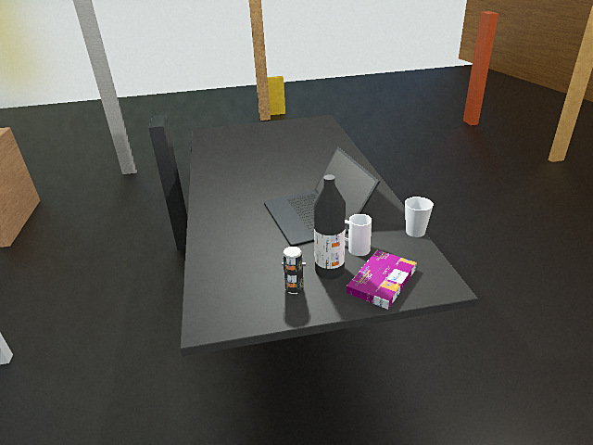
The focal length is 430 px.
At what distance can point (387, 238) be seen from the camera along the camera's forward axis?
4.707ft

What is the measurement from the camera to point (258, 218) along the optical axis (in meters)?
1.58

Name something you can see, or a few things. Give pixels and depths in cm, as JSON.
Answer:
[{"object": "laptop", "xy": [300, 205], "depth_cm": 162.1}, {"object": "can", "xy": [293, 270], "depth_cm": 117.3}, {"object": "cup", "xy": [416, 216], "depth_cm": 138.3}, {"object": "box", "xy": [381, 279], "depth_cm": 121.9}]

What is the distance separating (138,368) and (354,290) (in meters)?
1.08

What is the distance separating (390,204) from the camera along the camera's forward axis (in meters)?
1.62

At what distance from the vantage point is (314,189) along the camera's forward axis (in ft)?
5.64

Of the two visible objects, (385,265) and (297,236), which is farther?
(297,236)

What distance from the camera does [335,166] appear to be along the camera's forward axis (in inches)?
64.31

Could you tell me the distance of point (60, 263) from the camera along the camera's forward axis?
242.7cm

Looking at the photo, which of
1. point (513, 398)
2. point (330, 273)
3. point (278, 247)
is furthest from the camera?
point (513, 398)

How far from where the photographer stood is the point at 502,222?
8.473 feet

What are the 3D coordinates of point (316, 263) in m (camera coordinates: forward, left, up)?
(1.275, -0.059, -0.121)

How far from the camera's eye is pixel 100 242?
259.2 cm

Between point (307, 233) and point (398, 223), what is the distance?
1.065ft

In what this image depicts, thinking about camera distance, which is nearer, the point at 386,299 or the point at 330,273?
the point at 386,299

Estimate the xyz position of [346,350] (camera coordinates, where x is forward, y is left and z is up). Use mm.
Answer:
(1814, -207, -537)

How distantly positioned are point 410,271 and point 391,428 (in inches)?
25.17

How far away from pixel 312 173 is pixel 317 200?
28.38 inches
